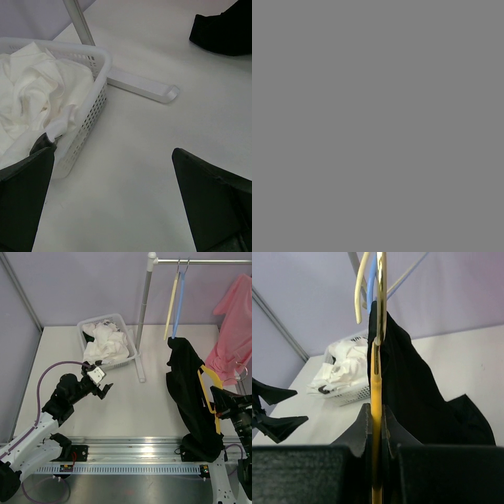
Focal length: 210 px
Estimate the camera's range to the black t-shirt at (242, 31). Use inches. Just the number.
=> 15.0
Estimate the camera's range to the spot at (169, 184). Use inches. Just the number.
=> 12.8
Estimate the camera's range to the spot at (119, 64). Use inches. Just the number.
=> 18.8
